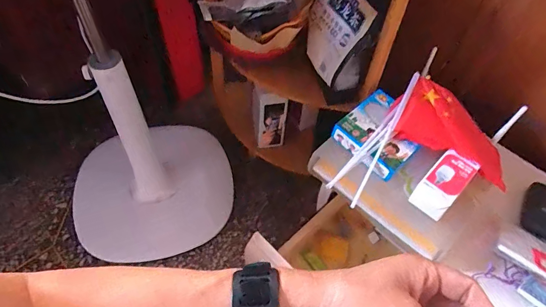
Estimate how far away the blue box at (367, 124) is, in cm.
61.7
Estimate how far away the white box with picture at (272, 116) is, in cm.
91.0
